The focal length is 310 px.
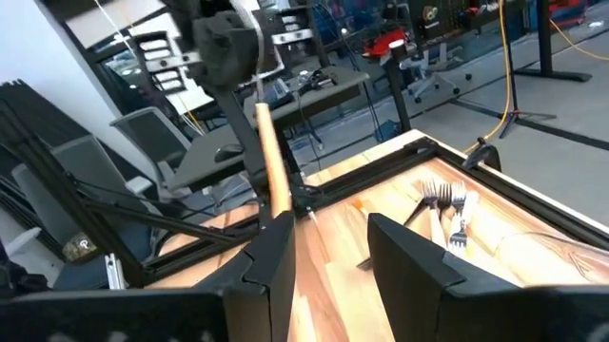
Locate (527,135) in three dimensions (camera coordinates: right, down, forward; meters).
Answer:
(1.523, -0.247, 2.143)

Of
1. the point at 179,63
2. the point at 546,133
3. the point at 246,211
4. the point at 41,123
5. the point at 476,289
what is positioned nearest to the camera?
the point at 476,289

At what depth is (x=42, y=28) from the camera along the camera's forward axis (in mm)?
2750

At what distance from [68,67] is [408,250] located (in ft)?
12.405

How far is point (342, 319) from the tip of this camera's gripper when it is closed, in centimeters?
37.3

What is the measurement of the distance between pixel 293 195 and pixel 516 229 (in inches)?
16.59

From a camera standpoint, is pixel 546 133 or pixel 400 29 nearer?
pixel 546 133

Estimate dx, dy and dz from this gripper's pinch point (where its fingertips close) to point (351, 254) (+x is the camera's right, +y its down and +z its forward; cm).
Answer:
(6.1, 12.6, 42.4)

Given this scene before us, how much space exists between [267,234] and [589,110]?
9.370ft

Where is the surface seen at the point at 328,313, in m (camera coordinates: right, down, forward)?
(0.026, 0.208, 0.444)

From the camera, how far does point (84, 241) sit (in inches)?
66.11

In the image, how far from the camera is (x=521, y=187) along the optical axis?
49.2 centimetres

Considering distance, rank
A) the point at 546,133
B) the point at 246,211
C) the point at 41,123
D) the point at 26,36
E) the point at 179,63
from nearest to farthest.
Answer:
the point at 179,63
the point at 246,211
the point at 546,133
the point at 41,123
the point at 26,36

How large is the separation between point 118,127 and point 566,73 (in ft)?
11.831

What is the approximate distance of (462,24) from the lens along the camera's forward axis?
211.4 centimetres

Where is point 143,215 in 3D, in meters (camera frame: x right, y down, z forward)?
(-0.344, 0.092, 0.629)

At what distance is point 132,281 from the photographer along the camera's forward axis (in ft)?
2.213

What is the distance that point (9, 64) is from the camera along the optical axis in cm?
263.5

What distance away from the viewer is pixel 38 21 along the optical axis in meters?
2.732

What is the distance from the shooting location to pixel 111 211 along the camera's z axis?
60.9 cm

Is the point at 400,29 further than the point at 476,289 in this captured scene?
Yes

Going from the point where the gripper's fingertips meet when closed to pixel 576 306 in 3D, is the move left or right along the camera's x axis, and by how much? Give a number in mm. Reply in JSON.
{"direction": "right", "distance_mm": 21}

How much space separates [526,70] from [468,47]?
79.9 cm

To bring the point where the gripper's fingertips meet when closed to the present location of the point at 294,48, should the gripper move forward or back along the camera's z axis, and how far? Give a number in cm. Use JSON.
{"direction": "forward", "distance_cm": 24.0}

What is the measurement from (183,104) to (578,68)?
365.8 centimetres

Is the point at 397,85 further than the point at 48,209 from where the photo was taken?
Yes

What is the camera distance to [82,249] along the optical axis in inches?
65.16
